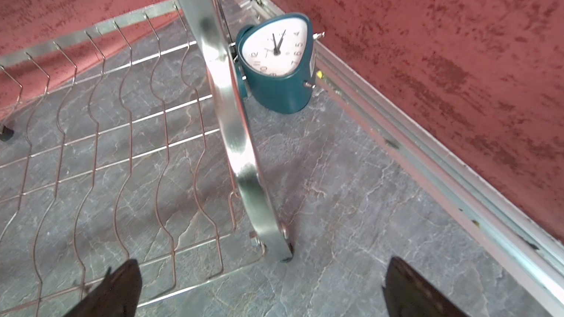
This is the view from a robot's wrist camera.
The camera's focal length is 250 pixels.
To centre the dish rack seen at (67,198) in a zoomed-in view, which direction should the image itself be dragged, left or right?
(A) right
(B) left
-> A
Moving sideways, through which edge could the dish rack seen at (67,198) leave the frame after the shorter trip: right or left?
(A) right
(B) left
-> B
